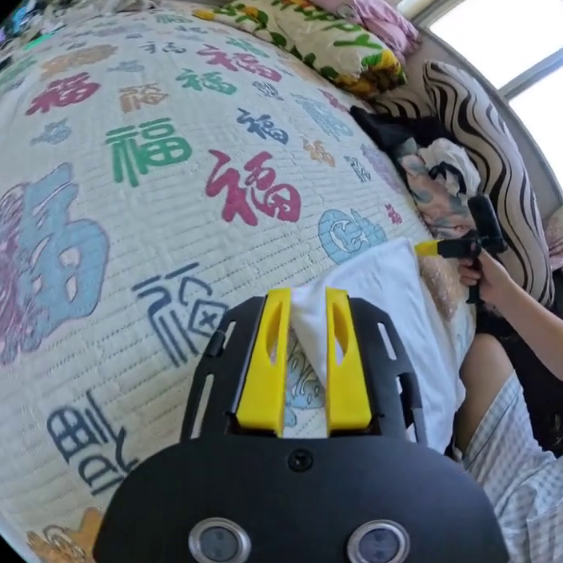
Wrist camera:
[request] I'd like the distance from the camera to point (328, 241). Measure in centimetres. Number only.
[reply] 27.6
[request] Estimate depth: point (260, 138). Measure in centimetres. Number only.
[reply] 28.8
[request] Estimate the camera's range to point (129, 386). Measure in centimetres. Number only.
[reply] 13.1
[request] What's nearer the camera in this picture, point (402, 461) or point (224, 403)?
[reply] point (402, 461)
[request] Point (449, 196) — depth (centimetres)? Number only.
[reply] 46.7
